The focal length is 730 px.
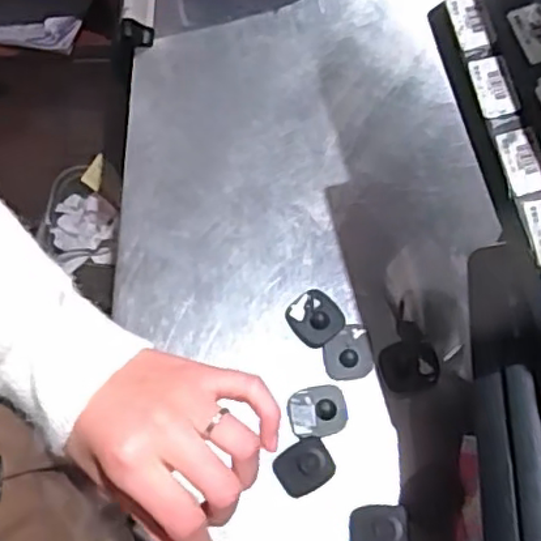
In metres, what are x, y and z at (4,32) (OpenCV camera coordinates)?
(-0.347, -0.312, 0.972)

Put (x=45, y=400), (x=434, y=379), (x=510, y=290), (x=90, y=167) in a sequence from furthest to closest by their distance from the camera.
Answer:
(x=90, y=167) > (x=434, y=379) > (x=510, y=290) > (x=45, y=400)

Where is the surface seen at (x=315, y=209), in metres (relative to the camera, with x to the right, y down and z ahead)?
(0.040, -0.054, 0.654)

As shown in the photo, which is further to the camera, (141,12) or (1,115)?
(1,115)

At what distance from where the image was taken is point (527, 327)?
421 millimetres

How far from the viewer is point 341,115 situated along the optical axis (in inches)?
27.05

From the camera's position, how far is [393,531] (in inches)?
21.59

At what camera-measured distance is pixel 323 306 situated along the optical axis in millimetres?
615

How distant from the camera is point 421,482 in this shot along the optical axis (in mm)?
572

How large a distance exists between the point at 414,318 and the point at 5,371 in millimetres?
346

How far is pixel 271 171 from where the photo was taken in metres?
0.673

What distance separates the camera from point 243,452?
1.139ft

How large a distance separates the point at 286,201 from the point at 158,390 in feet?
1.083

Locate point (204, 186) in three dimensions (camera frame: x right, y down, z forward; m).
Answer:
(-0.061, -0.078, 0.678)

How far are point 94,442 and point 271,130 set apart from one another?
409 millimetres

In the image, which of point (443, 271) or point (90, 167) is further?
point (90, 167)

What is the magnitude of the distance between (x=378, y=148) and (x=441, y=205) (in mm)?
78

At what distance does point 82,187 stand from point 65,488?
91.6 centimetres

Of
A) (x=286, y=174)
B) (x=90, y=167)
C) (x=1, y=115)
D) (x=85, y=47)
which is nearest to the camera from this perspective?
(x=286, y=174)

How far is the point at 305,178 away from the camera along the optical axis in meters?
0.668

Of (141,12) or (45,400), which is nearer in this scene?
(45,400)

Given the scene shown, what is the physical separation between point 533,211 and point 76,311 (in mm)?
244

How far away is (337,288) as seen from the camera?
2.067 feet
